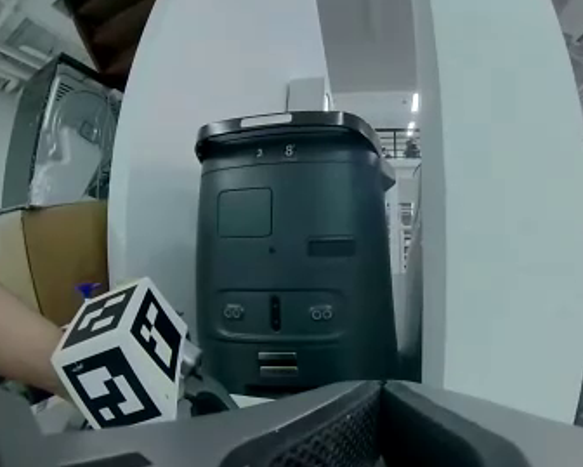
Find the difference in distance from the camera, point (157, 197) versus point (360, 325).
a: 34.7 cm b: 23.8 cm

b

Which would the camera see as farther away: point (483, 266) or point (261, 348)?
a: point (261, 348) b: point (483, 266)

a

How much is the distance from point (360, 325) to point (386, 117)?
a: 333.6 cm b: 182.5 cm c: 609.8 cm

c

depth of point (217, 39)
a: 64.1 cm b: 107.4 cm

b

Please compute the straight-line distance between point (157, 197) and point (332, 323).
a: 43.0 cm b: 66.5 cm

b

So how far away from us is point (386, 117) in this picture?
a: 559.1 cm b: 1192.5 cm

a

